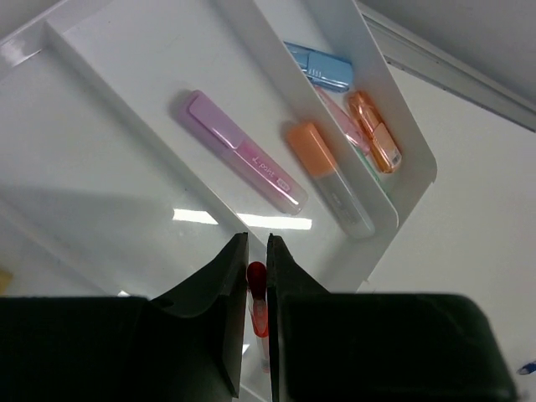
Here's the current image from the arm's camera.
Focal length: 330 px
To back off from the beige eraser, should the gripper head left or right in the camera's view?
A. right B. left
Answer: A
To centre the beige eraser in a zoomed-in view, which direction should the view window pan, right or left?
A. left B. right
Answer: A
